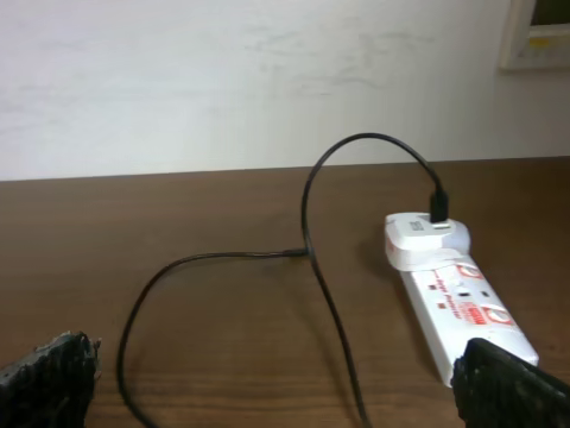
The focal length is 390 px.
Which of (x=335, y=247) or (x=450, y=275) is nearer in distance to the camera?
(x=450, y=275)

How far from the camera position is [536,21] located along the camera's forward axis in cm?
50.4

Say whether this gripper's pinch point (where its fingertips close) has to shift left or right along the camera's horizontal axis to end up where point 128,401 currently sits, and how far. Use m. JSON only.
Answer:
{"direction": "left", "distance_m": 0.110}

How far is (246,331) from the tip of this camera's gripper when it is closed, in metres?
0.244

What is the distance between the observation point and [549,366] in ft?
0.942

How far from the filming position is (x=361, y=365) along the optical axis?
11.58 inches

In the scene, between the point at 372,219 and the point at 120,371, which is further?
the point at 372,219

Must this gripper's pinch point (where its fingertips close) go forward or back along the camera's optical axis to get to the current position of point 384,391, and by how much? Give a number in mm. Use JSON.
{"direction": "forward", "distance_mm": 179}

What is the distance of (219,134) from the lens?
1.960ft

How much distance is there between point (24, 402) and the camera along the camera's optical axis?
70mm

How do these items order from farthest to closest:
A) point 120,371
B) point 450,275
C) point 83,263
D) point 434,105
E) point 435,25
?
point 434,105 > point 435,25 > point 83,263 > point 450,275 > point 120,371

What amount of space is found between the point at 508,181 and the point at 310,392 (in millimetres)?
449

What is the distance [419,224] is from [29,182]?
60.5 centimetres

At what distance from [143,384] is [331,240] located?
242 mm

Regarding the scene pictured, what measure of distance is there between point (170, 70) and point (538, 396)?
575 millimetres

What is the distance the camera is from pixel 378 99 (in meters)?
0.574

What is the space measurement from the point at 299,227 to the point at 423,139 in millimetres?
277

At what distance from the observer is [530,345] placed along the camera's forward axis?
281 millimetres

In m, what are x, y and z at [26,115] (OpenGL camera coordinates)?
(-0.393, 0.149, -0.575)

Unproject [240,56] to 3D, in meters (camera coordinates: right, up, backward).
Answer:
(-0.063, 0.222, -0.541)

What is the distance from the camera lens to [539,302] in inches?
13.56

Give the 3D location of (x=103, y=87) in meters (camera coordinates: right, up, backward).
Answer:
(-0.265, 0.185, -0.557)

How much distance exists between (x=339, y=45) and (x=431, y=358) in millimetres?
422

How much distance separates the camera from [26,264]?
1.386 ft

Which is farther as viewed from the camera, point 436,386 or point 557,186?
point 557,186

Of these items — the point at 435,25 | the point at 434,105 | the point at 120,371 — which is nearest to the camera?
the point at 120,371

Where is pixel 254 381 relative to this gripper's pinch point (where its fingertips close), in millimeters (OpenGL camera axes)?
(-21, -89, -190)
